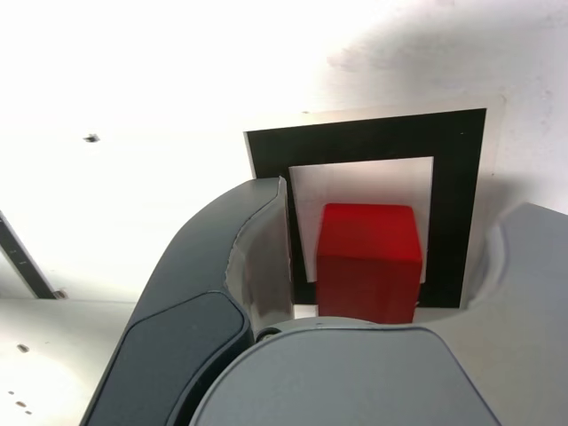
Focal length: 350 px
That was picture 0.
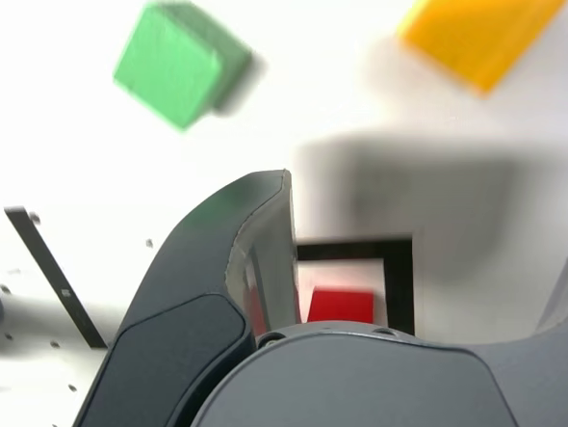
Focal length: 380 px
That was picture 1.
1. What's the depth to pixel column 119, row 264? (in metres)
approx. 0.283 meters
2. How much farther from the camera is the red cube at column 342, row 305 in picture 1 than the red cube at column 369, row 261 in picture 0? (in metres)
0.113 meters
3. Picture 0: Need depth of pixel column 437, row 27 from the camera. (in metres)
approx. 0.120 meters
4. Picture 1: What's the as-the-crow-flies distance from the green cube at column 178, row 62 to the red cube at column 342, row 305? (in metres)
approx. 0.171 meters
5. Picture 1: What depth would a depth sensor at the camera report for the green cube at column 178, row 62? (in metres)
approx. 0.158 meters
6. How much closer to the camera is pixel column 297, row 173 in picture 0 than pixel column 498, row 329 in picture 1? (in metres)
0.085 meters
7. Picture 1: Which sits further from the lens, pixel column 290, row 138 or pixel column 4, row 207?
pixel column 4, row 207
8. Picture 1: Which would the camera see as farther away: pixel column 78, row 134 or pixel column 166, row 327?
pixel column 78, row 134
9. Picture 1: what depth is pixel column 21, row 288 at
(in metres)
approx. 0.322 meters
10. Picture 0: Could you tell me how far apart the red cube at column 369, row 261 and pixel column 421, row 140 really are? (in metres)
approx. 0.055 meters
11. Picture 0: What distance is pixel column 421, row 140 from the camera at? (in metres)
approx. 0.142 meters
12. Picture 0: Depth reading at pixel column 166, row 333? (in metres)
approx. 0.068 meters
